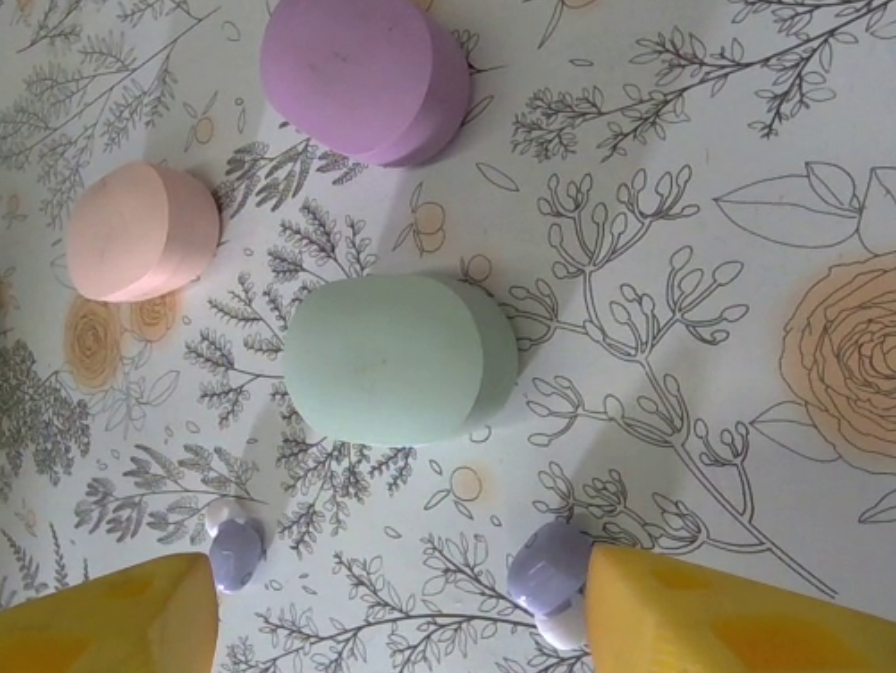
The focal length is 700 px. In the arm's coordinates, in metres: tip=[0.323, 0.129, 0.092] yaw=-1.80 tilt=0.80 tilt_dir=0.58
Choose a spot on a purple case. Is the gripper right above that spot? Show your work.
Purple case: pixel (362, 67)
Where the gripper would land: (608, 497)
Gap right in the picture ≈ -0.044 m
Gap up in the picture ≈ 0.102 m
Picture right, in the arm's axes = (cos(yaw), sin(yaw)) = (cos(-1.80), sin(-1.80)) = (-0.227, -0.974)
Picture up, in the arm's axes = (-sin(yaw), cos(yaw)) = (0.974, -0.227)
Move = gap right · picture right + gap up · picture up = -0.044 · (-0.227, -0.974) + 0.102 · (0.974, -0.227) = (0.109, 0.020) m
New position = tip + move = (0.323, 0.129) + (0.109, 0.020) = (0.432, 0.149) m
Distance to move = √(0.109² + 0.020²) = 0.111 m
Lined up (within 0.02 m)? 0.111 ≥ 0.02, so no
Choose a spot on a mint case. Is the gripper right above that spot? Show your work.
Mint case: pixel (397, 360)
Where the gripper would land: (608, 497)
Gap right in the picture ≈ -0.036 m
Gap up in the picture ≈ 0.032 m
Picture right, in the arm's axes = (cos(yaw), sin(yaw)) = (cos(-1.80), sin(-1.80)) = (-0.227, -0.974)
Picture up, in the arm's axes = (-sin(yaw), cos(yaw)) = (0.974, -0.227)
Move = gap right · picture right + gap up · picture up = -0.036 · (-0.227, -0.974) + 0.032 · (0.974, -0.227) = (0.039, 0.028) m
New position = tip + move = (0.323, 0.129) + (0.039, 0.028) = (0.362, 0.157) m
Distance to move = √(0.039² + 0.028²) = 0.048 m
Lined up (within 0.02 m)? 0.048 ≥ 0.02, so no
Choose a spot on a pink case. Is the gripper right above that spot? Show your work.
Pink case: pixel (143, 231)
Where the gripper would land: (608, 497)
Gap right in the picture ≈ -0.131 m
Gap up in the picture ≈ 0.074 m
Picture right, in the arm's axes = (cos(yaw), sin(yaw)) = (cos(-1.80), sin(-1.80)) = (-0.227, -0.974)
Picture up, in the arm's axes = (-sin(yaw), cos(yaw)) = (0.974, -0.227)
Move = gap right · picture right + gap up · picture up = -0.131 · (-0.227, -0.974) + 0.074 · (0.974, -0.227) = (0.102, 0.111) m
New position = tip + move = (0.323, 0.129) + (0.102, 0.111) = (0.425, 0.240) m
Distance to move = √(0.102² + 0.111²) = 0.151 m
Lined up (within 0.02 m)? 0.151 ≥ 0.02, so no
